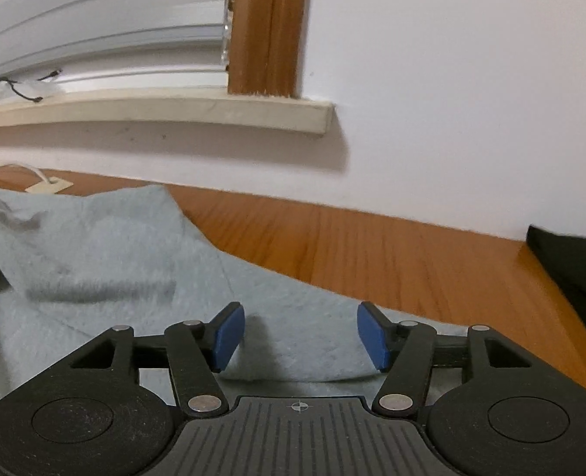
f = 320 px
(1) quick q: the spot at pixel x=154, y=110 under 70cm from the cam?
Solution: yes
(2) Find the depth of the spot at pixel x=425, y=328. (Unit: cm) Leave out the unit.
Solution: 8.9
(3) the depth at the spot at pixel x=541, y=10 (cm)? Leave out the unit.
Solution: 21.0
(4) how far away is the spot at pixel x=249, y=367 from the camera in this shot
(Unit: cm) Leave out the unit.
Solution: 12.1
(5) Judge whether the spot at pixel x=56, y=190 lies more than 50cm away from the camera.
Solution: no
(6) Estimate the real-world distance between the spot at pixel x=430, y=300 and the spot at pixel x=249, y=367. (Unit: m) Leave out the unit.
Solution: 0.165
